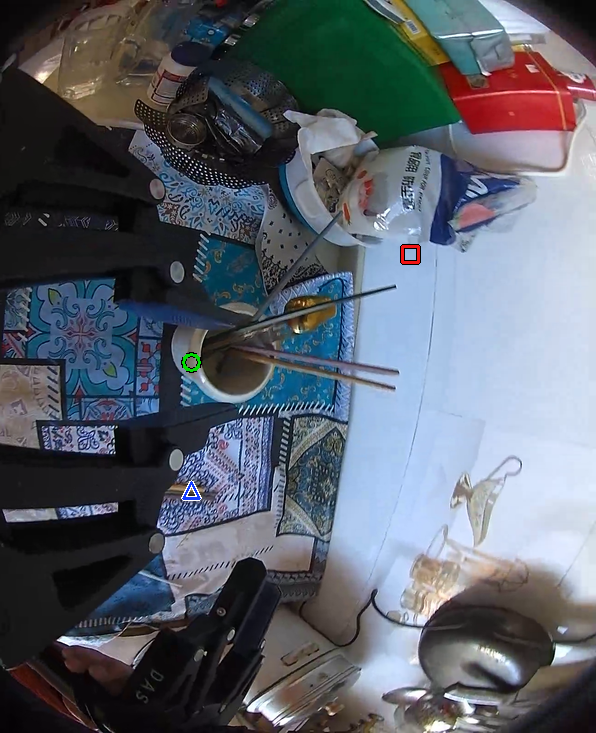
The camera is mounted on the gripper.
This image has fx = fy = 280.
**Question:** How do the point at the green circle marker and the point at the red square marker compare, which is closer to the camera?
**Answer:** point at the green circle marker

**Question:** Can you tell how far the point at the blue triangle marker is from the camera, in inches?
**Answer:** 12.9

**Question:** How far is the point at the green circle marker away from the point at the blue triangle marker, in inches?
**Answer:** 8.0

